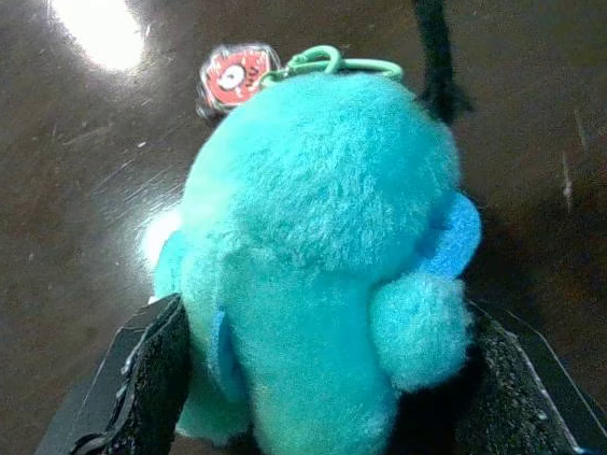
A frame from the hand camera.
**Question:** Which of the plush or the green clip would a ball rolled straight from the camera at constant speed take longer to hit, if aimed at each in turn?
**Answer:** the green clip

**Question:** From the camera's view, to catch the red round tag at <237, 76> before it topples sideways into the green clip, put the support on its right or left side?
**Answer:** right

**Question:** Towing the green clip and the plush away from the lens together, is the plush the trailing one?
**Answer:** yes

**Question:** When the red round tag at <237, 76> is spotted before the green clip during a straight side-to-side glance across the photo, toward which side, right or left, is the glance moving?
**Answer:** right

